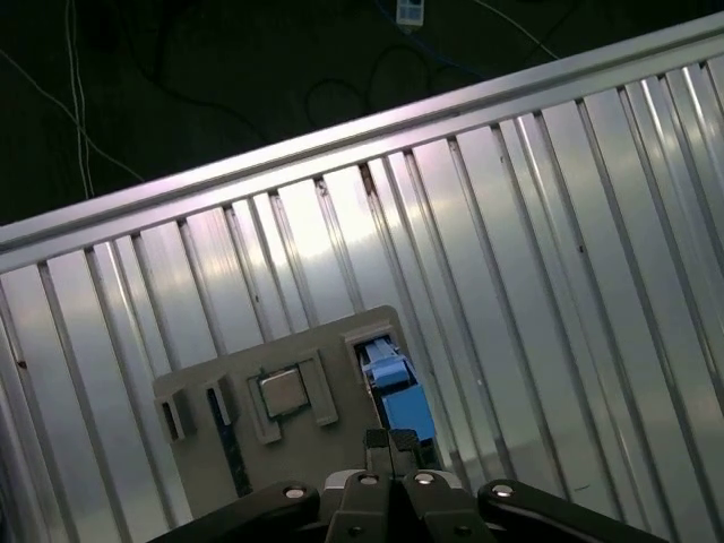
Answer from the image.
* **distance from camera to the small square silver chip at pixel column 281, row 391 (inches):** 14
* **point column 527, row 134 depth value (inches):** 15
* **which nearer point column 212, row 113 vs point column 686, row 69:** point column 686, row 69
* **deeper of point column 571, row 192 and point column 111, row 174:** point column 111, row 174
* **point column 236, row 24 depth beyond point column 275, row 421 (inches):** 33
* **point column 571, row 192 → the small square silver chip at pixel column 281, row 391 length (inches):** 12
